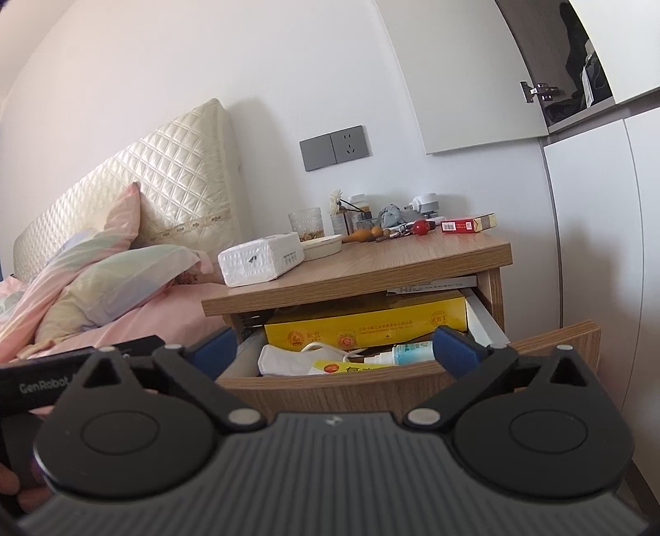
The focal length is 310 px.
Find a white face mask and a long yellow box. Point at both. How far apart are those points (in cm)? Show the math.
White face mask: pixel (289, 358), depth ~ 36.1 cm
Long yellow box: pixel (367, 326), depth ~ 39.4 cm
Gap across the image ~ 10.5 cm
Depth gap = 39.4 - 36.1 = 3.3 cm
Total distance = sqrt(gap across the image**2 + depth gap**2) = sqrt(10.5**2 + 3.3**2) = 11.0 cm
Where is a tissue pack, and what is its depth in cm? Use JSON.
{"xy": [260, 262], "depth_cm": 42.1}
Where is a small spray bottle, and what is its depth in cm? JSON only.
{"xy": [406, 353], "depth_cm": 34.7}
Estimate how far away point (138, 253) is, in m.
0.533
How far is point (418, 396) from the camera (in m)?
0.162
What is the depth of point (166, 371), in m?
0.069
